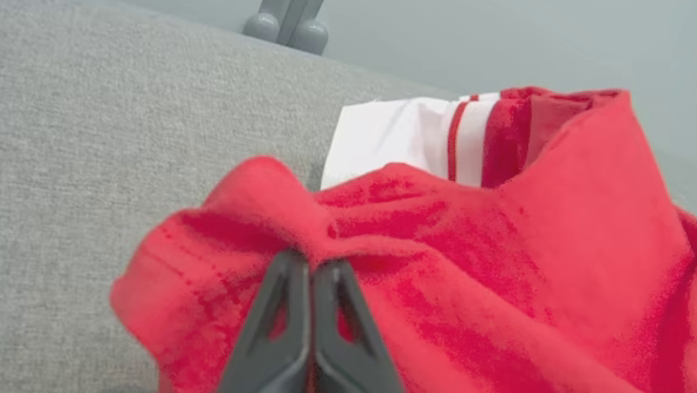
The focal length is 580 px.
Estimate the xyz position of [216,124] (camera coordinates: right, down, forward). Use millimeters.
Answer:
(-54, -29, 238)

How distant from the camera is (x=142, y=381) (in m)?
0.15

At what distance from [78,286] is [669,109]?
91.5 centimetres

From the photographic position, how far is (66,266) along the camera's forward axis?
0.534 ft

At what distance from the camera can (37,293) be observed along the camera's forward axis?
15.3cm

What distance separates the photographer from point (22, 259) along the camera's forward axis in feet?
0.52

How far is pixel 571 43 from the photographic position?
0.76 meters

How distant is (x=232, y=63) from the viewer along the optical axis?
278 mm

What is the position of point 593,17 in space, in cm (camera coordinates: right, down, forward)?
(29.5, -21.4, 74.0)

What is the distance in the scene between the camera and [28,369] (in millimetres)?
139

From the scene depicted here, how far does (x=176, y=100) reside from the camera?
0.24 m

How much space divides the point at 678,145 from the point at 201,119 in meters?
0.91

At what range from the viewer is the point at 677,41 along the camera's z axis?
79.7 cm

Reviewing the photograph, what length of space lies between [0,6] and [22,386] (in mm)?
173

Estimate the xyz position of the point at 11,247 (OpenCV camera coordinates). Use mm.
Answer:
(-98, 15, 159)
